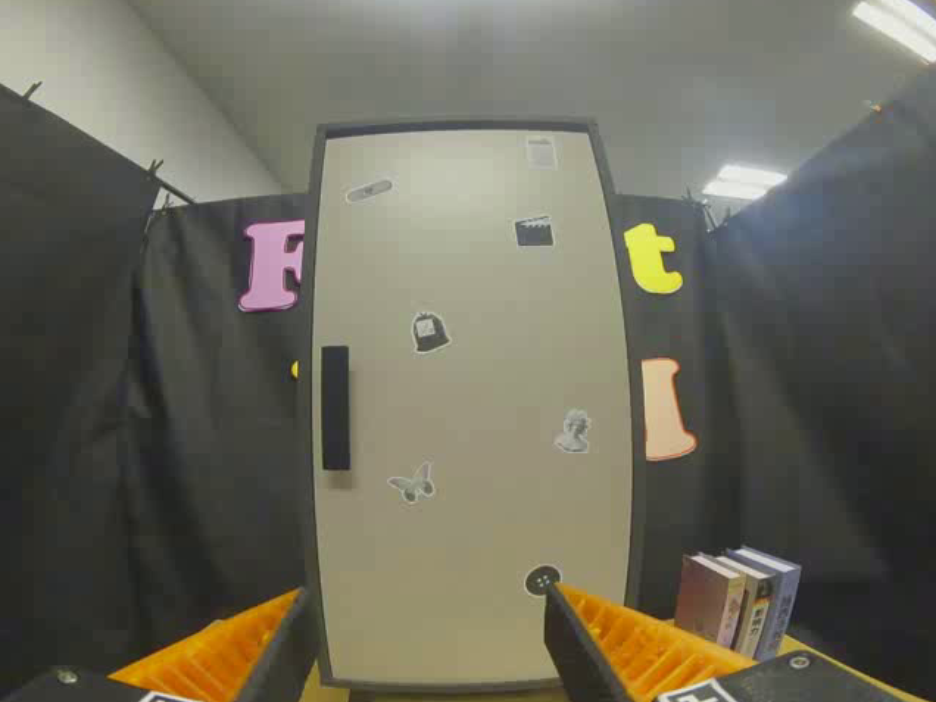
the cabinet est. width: 13.3 in.
